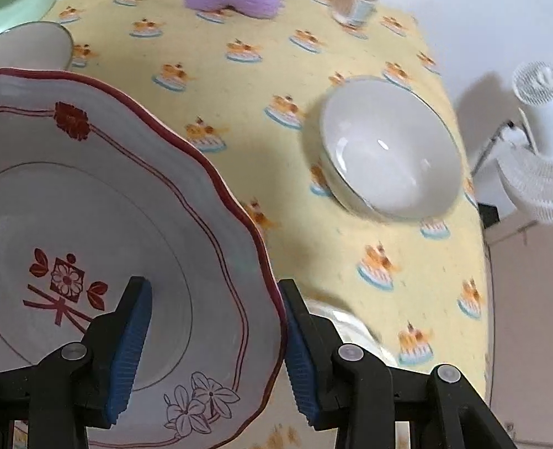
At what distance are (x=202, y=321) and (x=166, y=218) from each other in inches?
1.52

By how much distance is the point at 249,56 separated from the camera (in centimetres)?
32.7

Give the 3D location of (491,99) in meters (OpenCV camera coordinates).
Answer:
(0.495, -0.259, 0.612)

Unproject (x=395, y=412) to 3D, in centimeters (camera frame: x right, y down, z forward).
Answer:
(3.2, 4.7, 7.3)

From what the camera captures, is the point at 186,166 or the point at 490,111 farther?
the point at 490,111

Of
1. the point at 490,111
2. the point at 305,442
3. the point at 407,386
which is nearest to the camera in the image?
the point at 407,386

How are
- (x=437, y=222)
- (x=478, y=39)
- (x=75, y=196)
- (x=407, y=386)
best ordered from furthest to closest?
(x=478, y=39) → (x=437, y=222) → (x=75, y=196) → (x=407, y=386)

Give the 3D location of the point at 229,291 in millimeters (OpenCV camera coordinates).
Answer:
(-14, 21, 102)

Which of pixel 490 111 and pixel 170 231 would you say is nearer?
pixel 170 231

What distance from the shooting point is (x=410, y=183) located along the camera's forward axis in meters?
0.289

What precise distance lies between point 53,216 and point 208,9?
343mm

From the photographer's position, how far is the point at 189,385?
12.0 centimetres

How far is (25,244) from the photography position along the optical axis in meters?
0.110

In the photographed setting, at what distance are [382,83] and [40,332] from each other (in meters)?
0.292

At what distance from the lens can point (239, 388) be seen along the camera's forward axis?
0.111 metres

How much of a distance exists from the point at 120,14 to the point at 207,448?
429 millimetres

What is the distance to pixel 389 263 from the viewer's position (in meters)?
0.284

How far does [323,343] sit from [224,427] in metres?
0.064

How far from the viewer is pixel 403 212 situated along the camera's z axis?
0.905ft

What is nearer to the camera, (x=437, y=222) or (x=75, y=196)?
(x=75, y=196)

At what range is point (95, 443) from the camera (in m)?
0.115

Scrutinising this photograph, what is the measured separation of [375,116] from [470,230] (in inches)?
6.35

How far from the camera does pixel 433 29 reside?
0.468 meters
